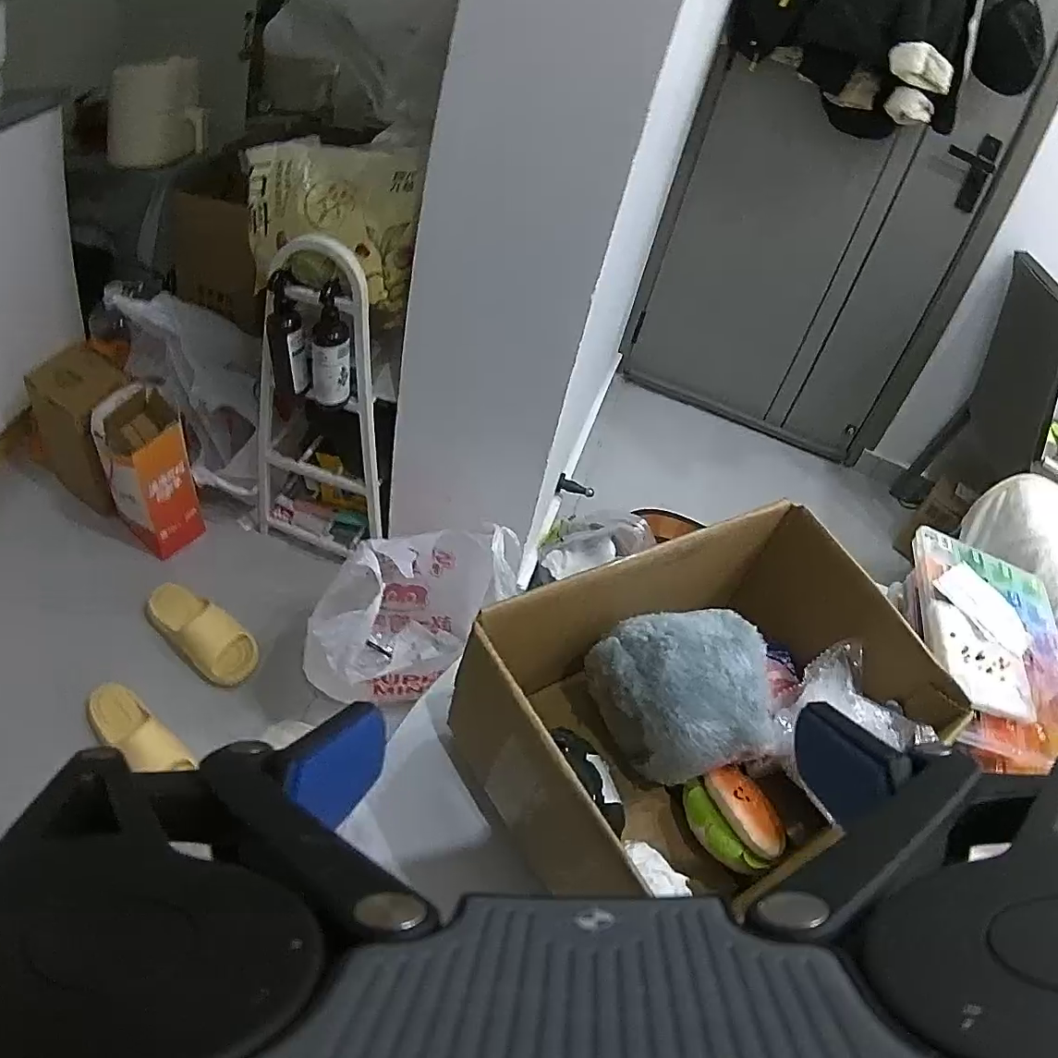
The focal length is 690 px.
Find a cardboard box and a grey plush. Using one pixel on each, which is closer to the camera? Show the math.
Cardboard box: at (73, 382), depth: about 100.6 cm
Grey plush: at (679, 687), depth: about 28.5 cm
Comparison: 28.5 < 100.6
Closer: grey plush
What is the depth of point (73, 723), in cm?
86.9
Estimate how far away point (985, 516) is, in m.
1.269
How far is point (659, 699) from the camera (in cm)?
28.6
